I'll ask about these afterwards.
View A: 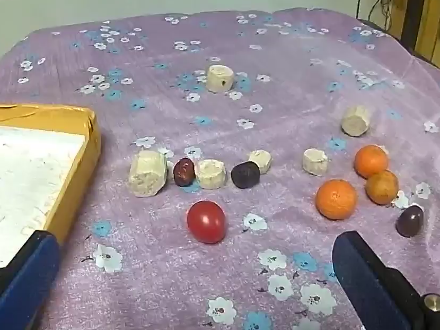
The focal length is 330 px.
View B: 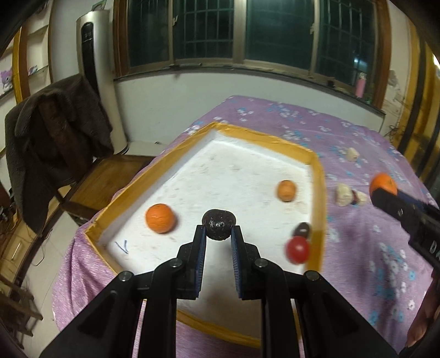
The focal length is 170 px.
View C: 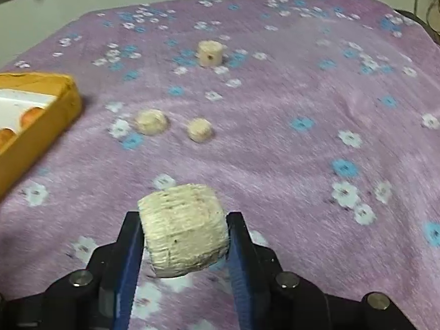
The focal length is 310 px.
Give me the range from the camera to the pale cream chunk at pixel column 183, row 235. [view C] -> Its depth is about 99 millimetres.
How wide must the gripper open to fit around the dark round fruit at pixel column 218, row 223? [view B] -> 23 millimetres wide.
